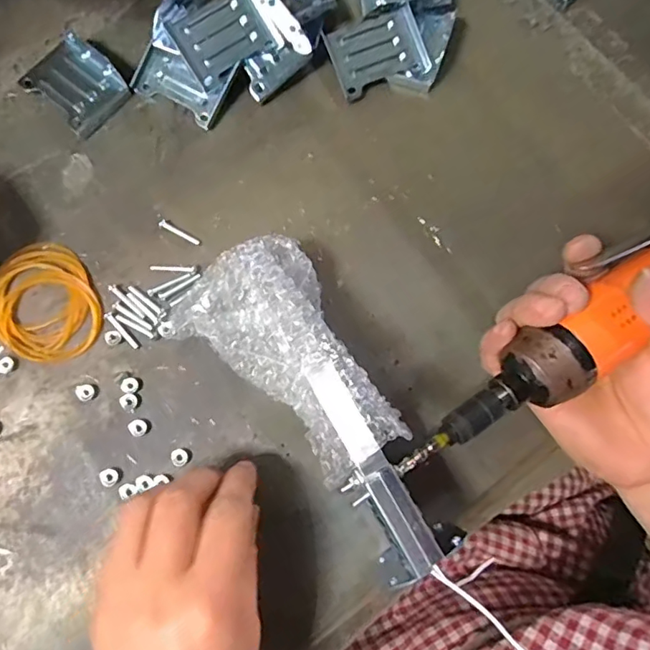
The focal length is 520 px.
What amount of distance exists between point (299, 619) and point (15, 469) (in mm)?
176

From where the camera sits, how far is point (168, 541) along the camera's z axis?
8.41 inches

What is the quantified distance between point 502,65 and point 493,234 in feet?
0.40

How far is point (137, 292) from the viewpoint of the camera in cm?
30.1

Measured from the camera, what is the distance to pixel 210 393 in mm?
295

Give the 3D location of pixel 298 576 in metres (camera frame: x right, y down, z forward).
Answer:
(-0.015, 0.136, 0.279)

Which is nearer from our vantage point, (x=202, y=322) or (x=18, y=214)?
(x=202, y=322)

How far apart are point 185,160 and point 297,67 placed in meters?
0.09

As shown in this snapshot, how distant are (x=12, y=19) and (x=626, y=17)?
42.4cm

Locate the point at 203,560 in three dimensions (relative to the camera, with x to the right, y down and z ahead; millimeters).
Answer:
(-51, 98, 212)

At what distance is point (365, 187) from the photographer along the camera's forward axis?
1.092 feet

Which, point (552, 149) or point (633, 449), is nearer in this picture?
point (633, 449)

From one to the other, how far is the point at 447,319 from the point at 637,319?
0.10 meters

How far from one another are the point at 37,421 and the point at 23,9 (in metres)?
0.28

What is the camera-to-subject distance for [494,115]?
0.36 meters

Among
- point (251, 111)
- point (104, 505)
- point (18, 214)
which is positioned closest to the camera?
point (104, 505)

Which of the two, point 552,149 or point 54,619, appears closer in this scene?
point 54,619

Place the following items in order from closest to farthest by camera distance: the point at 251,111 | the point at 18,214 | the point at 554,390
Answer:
the point at 554,390, the point at 18,214, the point at 251,111

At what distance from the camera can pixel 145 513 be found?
22.5 centimetres

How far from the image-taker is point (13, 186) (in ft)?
1.02

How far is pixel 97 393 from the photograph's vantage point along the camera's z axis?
0.947 ft

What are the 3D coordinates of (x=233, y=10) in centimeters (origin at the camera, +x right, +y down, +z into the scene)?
(-5.8, -19.6, 32.0)

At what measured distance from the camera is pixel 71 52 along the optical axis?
1.082 ft
